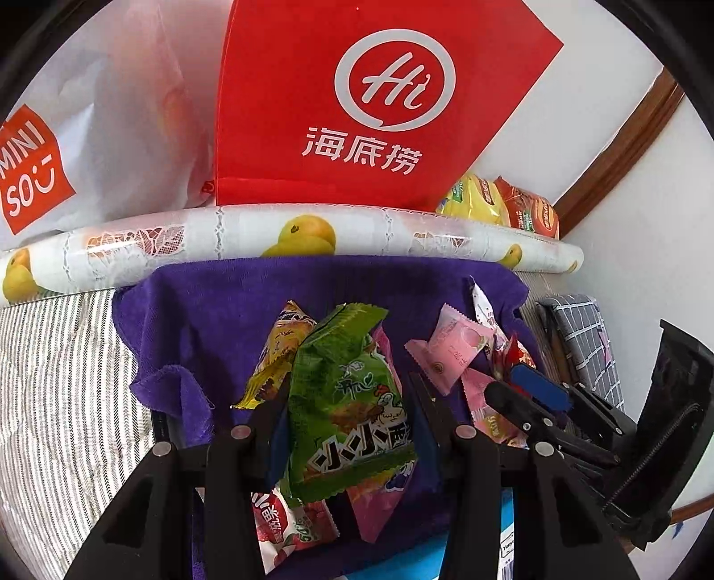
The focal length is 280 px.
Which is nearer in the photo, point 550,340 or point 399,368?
point 399,368

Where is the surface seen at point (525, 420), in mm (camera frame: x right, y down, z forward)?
(103, 66, 131)

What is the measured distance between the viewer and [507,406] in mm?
146

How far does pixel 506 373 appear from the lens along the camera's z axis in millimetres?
210

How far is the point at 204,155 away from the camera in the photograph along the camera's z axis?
19.3 centimetres

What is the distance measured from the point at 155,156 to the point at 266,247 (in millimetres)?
114

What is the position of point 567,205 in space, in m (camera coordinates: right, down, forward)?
(0.518, -0.253, 0.472)

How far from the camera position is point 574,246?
1.270 feet

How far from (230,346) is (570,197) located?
73.0cm

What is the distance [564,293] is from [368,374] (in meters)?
0.50

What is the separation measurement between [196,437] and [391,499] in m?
0.12

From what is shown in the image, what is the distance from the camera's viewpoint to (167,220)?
5.55 inches

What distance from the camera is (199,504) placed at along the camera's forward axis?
9.7 centimetres

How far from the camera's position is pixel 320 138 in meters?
0.17

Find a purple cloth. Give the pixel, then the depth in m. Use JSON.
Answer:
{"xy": [214, 321], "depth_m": 0.172}

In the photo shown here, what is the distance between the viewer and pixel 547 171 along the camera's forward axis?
40.0 centimetres

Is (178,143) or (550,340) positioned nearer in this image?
(178,143)

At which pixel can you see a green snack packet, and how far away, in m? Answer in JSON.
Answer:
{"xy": [348, 357], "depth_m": 0.099}
